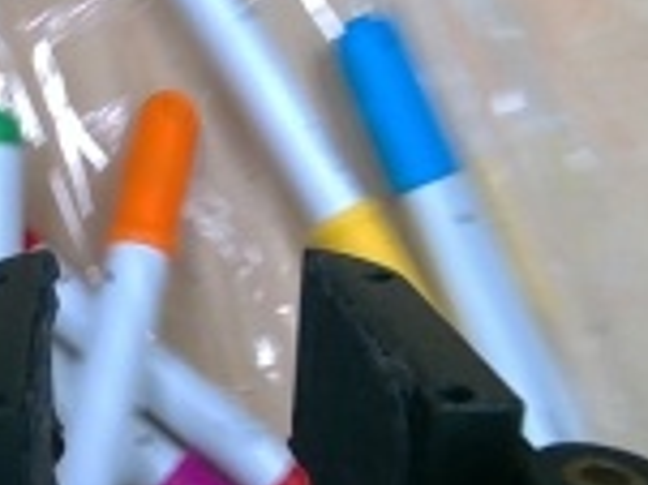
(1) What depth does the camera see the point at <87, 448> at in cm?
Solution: 21.3 cm.
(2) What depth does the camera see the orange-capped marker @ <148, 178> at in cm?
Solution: 22.7 cm.
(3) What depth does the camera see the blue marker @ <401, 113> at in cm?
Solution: 24.6 cm.
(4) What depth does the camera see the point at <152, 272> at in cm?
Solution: 22.4 cm.
